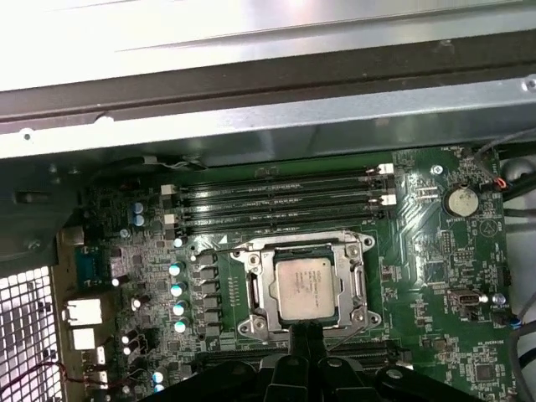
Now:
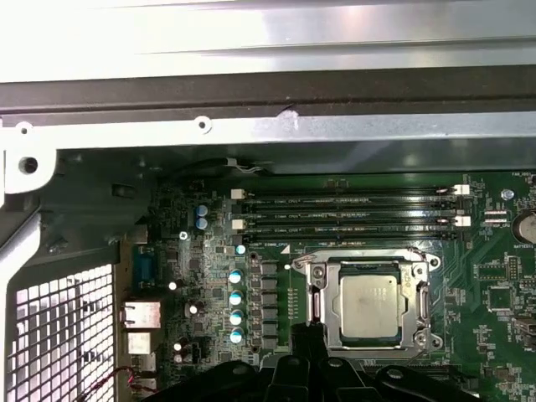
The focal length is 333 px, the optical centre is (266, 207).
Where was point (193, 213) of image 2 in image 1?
[131, 210]
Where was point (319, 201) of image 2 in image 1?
[252, 190]
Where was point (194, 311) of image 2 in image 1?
[138, 304]
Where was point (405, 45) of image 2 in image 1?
[333, 26]
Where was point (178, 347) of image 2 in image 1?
[126, 340]
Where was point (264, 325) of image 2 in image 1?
[206, 313]
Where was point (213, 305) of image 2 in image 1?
[159, 297]
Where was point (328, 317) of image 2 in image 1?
[266, 302]
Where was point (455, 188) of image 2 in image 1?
[379, 167]
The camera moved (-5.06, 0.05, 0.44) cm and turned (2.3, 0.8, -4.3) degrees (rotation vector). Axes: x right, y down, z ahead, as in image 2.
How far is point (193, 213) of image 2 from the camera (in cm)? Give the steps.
Match in image 1: (131, 210)
Lens distortion: small
With the camera's turn undone = (131, 210) rotated by (-2.3, -0.8, 4.3) degrees = (125, 213)
Parallax in x = 125 - 193 = -68 px
Pixels from centre = 125 - 266 = -141 px
Depth = (focal length * move right - pixels from centre * move ahead) / parallax = (333 * (-5.06) - (-141) * 0.44) / (-68) = (-1684.98 - (-62.04)) / (-68) = -1622.94 / (-68) = 23.9 cm
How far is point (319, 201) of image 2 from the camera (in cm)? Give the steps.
Match in image 1: (252, 190)
Lens distortion: small
With the camera's turn undone = (252, 190) rotated by (-2.3, -0.8, 4.3) degrees = (248, 202)
Parallax in x = 248 - 319 = -71 px
Pixels from centre = 248 - 266 = -18 px
Depth = (focal length * move right - pixels from centre * move ahead) / parallax = (333 * (-5.06) - (-18) * 0.44) / (-71) = (-1684.98 - (-7.92)) / (-71) = -1677.06 / (-71) = 23.6 cm
